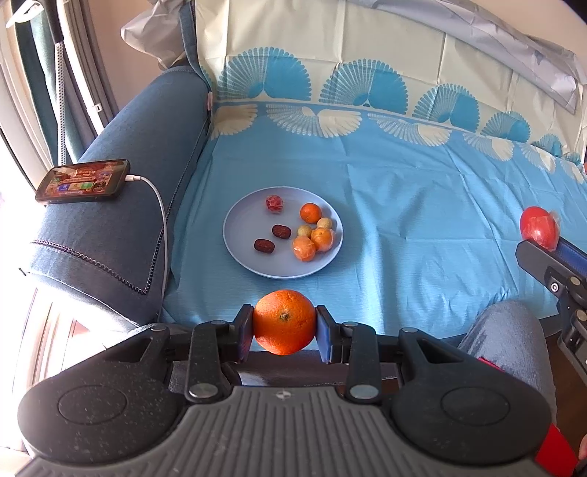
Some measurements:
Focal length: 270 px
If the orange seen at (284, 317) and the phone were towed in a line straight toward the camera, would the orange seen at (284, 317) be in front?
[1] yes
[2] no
[1]
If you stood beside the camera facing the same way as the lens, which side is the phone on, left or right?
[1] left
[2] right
[1]
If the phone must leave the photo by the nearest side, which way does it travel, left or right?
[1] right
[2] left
[2]
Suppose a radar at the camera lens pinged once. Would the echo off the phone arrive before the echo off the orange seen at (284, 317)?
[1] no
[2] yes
[1]
